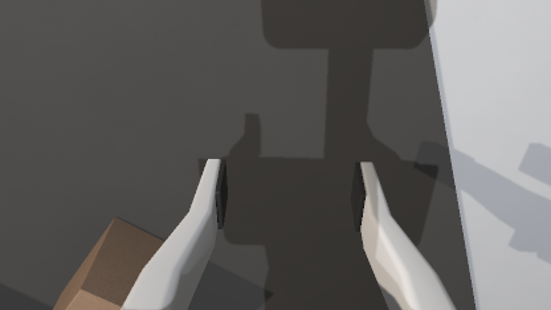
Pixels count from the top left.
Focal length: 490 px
**The surface at (494, 258) and the box at (101, 282): which one is nearer to the camera?**
The box at (101, 282).

**What is the distance between the camera and the surface at (376, 19)? A rough figure will do.**
20 cm.

**So how far away from us is the surface at (80, 146) in this picture? A rough figure will do.**
24 cm.

**Need to know if the surface at (351, 156) is further from the camera than the surface at (250, 35).**
Yes.

**I'd like the distance from the camera to the surface at (143, 206). A rough figure will do.**
26 cm.

**How far does the box at (101, 282) sit from the surface at (351, 156)? A rough figure will do.**
13 cm.

**What depth does the camera see the surface at (253, 178) at? A rough figure will do.**
25 cm.

